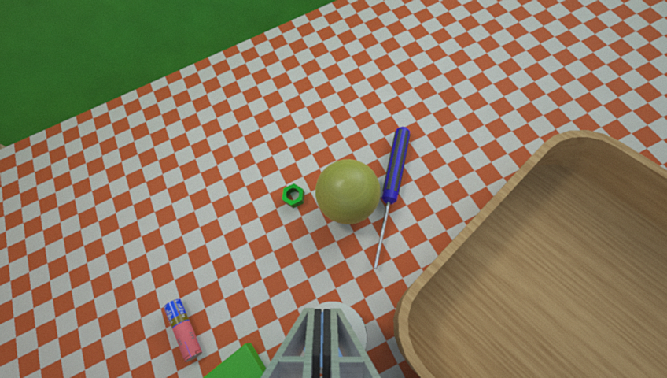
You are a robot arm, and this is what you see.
the screwdriver at <393, 176> distance from lens (centimeters): 31.5
the bin at <550, 273> depth value (centimeters): 28.2
farther from lens, the nut at <289, 191> or the ball at <348, 191>: nut
closer: the spot at pixel <116, 16> or the spot at pixel <198, 322>: spot at pixel <198, 322>
